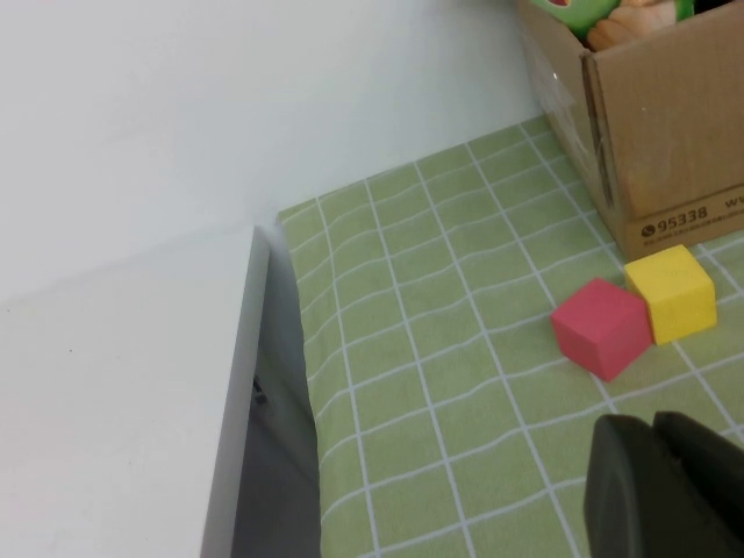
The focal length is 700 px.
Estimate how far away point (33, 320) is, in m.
0.763
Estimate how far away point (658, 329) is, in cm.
42.6
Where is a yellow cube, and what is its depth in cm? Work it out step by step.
Location: (673, 294)
Edge pixels: (658, 252), (689, 333)
Size in pixels = √((689 - 658)² + (333 - 252)²) = 87 px
True size ≈ 5.3 cm
Distance = focal length · true size / size in pixels = 700 · 5.3 / 87 = 42.6 cm
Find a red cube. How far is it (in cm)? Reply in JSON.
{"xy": [599, 329], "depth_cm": 41.2}
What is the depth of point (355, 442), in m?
0.469
